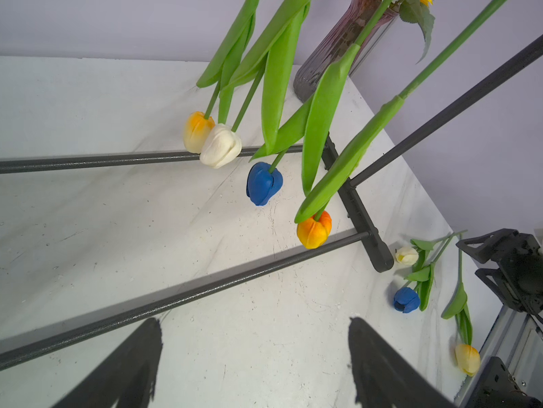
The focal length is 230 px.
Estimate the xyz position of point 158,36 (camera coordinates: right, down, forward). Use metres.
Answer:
(-0.205, -0.284, 0.399)

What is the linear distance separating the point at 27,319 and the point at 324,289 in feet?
1.187

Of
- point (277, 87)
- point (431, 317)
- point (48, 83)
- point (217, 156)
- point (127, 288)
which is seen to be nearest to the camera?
point (277, 87)

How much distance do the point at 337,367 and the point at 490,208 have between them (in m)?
0.547

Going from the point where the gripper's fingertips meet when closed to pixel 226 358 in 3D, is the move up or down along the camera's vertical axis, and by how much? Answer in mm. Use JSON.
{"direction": "down", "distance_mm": 124}

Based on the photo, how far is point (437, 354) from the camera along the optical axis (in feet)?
1.375

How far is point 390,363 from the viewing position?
72 mm

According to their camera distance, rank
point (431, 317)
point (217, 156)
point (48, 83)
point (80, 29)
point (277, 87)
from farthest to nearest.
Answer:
point (431, 317)
point (80, 29)
point (48, 83)
point (217, 156)
point (277, 87)

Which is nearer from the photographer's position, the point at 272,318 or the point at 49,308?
the point at 49,308

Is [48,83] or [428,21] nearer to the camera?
[48,83]

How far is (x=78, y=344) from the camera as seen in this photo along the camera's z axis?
219 millimetres

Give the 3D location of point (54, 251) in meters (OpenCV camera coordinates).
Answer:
(-0.240, 0.049, 0.237)

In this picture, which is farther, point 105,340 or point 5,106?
point 5,106

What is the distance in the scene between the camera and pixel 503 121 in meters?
0.532

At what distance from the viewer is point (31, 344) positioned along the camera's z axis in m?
0.199

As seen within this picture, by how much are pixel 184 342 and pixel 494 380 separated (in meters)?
0.555

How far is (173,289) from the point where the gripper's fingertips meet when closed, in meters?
0.219

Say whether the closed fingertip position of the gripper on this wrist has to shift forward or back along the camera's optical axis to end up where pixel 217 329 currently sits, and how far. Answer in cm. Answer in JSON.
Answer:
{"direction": "forward", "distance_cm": 18.4}

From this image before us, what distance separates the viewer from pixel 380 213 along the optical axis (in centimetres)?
51.0

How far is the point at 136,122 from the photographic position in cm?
34.1

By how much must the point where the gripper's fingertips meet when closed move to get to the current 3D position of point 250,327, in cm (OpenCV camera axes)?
(-2.2, 10.1, 20.3)

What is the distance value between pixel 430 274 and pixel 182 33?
645mm

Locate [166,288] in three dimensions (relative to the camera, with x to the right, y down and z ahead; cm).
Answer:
(-12.8, 9.7, 27.2)

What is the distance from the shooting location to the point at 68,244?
0.804 ft

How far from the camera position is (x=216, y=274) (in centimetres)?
30.6

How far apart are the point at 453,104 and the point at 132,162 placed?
0.433 meters

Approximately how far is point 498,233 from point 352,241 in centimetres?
22.7
